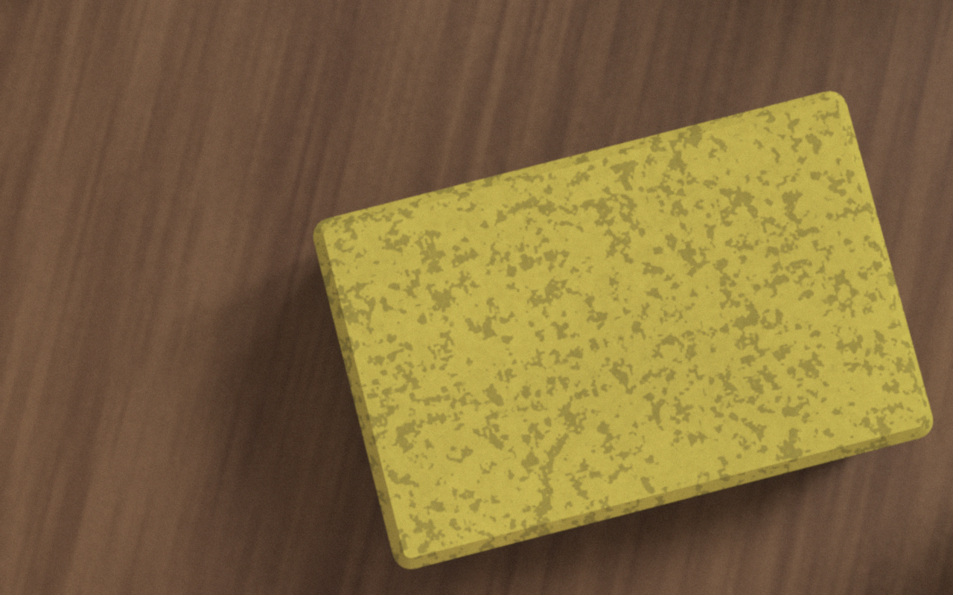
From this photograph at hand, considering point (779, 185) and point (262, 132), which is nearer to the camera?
point (779, 185)

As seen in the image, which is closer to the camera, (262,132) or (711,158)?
(711,158)

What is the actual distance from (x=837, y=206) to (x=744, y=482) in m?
0.050

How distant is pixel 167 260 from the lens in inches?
14.53

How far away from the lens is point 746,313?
12.98 inches

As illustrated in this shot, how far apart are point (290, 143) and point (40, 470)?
7.9cm

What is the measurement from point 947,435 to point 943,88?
6.7 centimetres

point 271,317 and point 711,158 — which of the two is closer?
point 711,158

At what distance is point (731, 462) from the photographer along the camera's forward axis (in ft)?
1.075

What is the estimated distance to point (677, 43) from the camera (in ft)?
1.221

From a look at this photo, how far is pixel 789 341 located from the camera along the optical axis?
329 mm

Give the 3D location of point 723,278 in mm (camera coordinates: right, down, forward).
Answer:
(43, -3, 330)

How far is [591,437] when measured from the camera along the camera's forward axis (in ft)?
1.076

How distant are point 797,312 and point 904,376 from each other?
0.021 metres

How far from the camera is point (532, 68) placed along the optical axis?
1.220ft

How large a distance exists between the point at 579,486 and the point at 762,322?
1.67 inches

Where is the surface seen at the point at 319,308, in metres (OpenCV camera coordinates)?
(-0.030, 0.002, 0.368)

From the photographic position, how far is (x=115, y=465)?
36.6 centimetres

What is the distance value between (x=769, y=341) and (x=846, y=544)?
5.7 cm

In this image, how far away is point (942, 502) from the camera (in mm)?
366

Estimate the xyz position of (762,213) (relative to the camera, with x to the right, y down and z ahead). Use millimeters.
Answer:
(50, -15, 331)
